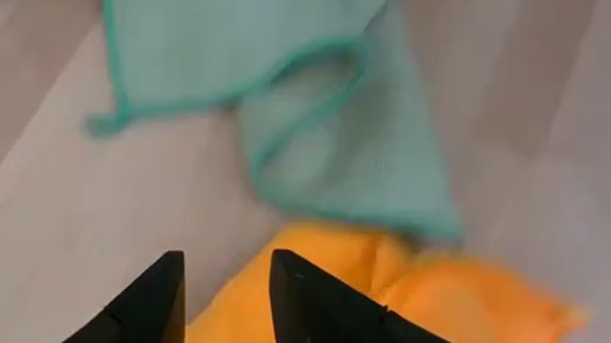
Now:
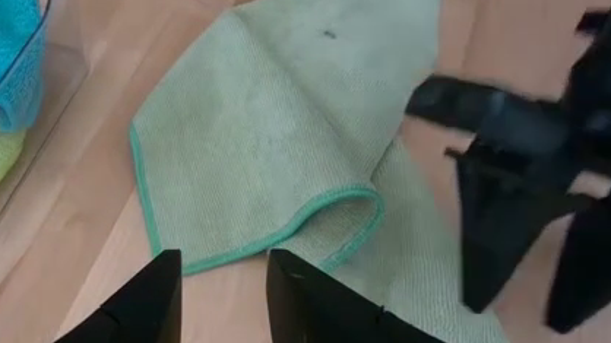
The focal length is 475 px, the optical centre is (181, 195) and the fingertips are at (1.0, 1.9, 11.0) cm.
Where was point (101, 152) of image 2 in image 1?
out of view
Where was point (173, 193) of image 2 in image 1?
[142, 31]
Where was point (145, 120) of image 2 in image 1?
out of view
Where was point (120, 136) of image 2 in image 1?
out of view
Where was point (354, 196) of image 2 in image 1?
[343, 48]
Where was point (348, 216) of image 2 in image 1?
[331, 72]
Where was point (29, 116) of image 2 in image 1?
out of view
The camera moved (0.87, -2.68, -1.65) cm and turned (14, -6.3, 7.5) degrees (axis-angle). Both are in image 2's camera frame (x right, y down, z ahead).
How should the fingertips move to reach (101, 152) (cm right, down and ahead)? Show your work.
Match in image 1: out of view, so can't triangulate
Depth ≈ 34.8 cm
Right of the camera = (x - centre x) · depth / focal length = (101 - 181) · 34.8 / 475 = -5.9 cm
Down from the camera = (y - centre y) · depth / focal length = (152 - 195) · 34.8 / 475 = -3.2 cm
Offset = (right, down, depth) - fingertips = (-5.9, -3.2, 34.8) - (1.0, 1.9, 11.0) = (-6.9, -5.1, 23.8) cm
Between the fingers? no
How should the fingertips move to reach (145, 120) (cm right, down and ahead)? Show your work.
Match in image 1: out of view, so can't triangulate
Depth ≈ 34.9 cm
Right of the camera = (x - centre x) · depth / focal length = (145 - 181) · 34.9 / 475 = -2.6 cm
Down from the camera = (y - centre y) · depth / focal length = (120 - 195) · 34.9 / 475 = -5.5 cm
Offset = (right, down, depth) - fingertips = (-2.6, -5.5, 34.9) - (1.0, 1.9, 11.0) = (-3.6, -7.4, 23.9) cm
Between the fingers? no
